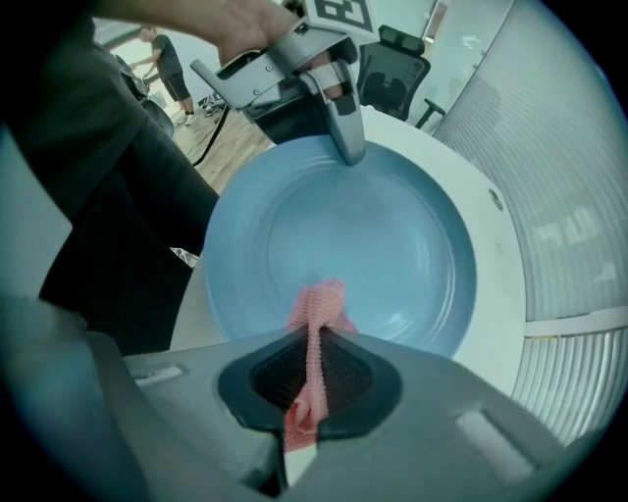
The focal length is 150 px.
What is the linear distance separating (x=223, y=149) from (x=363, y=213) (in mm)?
1670

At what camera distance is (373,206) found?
157mm

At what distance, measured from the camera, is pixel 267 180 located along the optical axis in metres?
0.131

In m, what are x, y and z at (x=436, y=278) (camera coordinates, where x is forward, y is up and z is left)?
(0.146, -0.034, -0.144)

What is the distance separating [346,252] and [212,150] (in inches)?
69.65

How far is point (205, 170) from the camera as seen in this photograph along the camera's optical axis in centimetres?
105.5

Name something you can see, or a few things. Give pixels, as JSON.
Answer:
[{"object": "pink mesh cloth", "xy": [317, 315]}]

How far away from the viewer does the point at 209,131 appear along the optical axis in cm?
118.2

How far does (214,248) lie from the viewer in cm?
10.5

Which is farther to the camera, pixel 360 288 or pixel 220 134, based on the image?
pixel 220 134

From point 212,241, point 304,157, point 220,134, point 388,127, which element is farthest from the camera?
point 220,134

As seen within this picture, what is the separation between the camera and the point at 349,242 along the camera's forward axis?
0.149 m

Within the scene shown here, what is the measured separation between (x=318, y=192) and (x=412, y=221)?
117 millimetres

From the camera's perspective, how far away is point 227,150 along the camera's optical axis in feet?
3.716

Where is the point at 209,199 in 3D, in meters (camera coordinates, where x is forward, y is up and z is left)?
(0.280, 0.116, 0.240)

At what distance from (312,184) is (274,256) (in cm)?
8.5

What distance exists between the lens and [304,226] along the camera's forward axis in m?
0.146

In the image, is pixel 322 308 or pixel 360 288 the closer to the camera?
pixel 322 308
